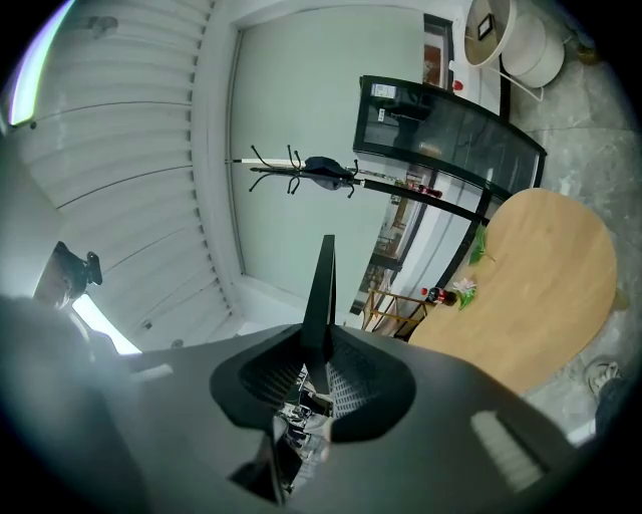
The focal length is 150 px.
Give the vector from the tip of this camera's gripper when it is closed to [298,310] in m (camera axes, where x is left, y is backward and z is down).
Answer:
(0.262, -1.950, 0.780)

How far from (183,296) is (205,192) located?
1.470m

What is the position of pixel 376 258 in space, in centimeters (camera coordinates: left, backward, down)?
(-63.7, -155.9, 6.9)

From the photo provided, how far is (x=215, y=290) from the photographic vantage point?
2.282 metres

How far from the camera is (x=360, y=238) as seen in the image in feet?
4.785

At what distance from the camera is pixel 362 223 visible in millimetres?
1378

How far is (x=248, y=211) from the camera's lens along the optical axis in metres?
1.784

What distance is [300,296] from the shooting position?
220.5cm

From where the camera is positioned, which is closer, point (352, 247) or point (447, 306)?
point (447, 306)

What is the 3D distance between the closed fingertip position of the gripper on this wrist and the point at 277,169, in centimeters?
101.3

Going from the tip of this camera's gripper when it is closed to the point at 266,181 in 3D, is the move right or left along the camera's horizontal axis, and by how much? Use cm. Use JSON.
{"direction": "left", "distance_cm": 54.5}

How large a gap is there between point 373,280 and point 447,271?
873mm

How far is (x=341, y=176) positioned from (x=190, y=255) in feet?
7.025

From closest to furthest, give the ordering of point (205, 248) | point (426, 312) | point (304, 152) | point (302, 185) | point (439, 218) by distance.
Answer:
point (439, 218)
point (426, 312)
point (304, 152)
point (302, 185)
point (205, 248)

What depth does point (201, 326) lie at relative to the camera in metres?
2.052

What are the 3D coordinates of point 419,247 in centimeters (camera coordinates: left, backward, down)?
(-89.3, -117.1, -4.1)

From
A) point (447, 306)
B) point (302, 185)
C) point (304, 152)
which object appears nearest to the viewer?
point (447, 306)

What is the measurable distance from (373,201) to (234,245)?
78.66 inches

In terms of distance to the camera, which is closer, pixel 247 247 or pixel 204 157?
pixel 204 157

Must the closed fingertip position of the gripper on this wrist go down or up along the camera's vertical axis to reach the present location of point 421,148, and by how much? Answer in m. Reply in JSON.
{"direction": "up", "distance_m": 0.521}

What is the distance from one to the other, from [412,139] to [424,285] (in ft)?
4.073

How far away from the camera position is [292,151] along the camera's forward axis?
126.0 cm

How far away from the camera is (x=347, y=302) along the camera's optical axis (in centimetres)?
193.5

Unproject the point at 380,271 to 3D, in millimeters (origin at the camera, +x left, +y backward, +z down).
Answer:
(-749, -1701, 230)

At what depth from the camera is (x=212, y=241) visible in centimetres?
187.0

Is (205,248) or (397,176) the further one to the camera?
(205,248)

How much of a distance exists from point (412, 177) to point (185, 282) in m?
2.920
